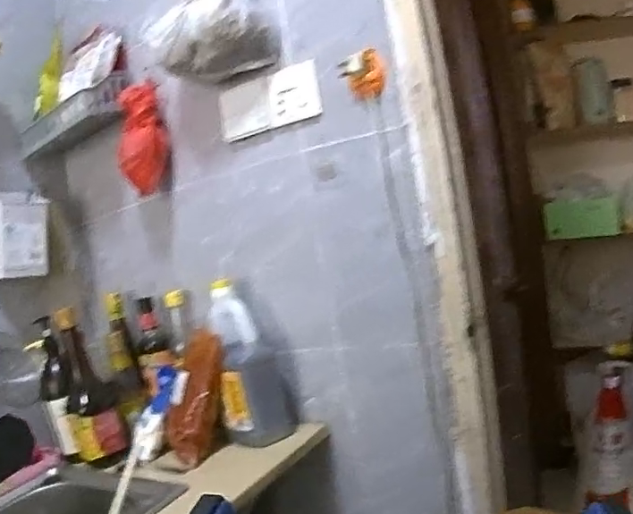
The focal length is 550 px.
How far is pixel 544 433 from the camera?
182.0 centimetres

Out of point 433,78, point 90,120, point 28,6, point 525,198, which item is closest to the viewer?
point 433,78

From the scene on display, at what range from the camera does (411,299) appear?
2.452 feet

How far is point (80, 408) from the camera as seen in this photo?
818 millimetres

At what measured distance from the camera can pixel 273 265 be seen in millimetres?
850

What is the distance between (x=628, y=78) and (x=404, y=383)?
5.208 feet

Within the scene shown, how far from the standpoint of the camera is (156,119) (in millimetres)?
910

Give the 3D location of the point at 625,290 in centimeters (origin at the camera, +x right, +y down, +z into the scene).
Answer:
(106.4, 8.4, 169.2)

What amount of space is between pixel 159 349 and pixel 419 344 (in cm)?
46.7

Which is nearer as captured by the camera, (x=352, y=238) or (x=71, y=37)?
(x=352, y=238)

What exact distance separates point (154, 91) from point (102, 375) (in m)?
0.50

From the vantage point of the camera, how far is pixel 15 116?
98.8 cm

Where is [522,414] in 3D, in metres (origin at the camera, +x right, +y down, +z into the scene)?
(0.550, 0.415, 1.354)

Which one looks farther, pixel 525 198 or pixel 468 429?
pixel 525 198

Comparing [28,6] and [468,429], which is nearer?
[468,429]

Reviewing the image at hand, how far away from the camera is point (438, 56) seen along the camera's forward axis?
72.9cm

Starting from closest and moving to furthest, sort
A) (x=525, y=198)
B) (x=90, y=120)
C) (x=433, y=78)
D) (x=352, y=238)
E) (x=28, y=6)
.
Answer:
(x=433, y=78) < (x=352, y=238) < (x=90, y=120) < (x=28, y=6) < (x=525, y=198)

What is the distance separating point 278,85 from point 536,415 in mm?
1585

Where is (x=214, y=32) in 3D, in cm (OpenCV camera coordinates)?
(-15.6, -32.9, 74.7)

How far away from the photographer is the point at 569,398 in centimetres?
182.6

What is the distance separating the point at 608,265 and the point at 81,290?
164.2 centimetres

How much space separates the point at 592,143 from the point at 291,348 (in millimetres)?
1484

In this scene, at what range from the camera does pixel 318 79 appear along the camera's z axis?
0.77 metres
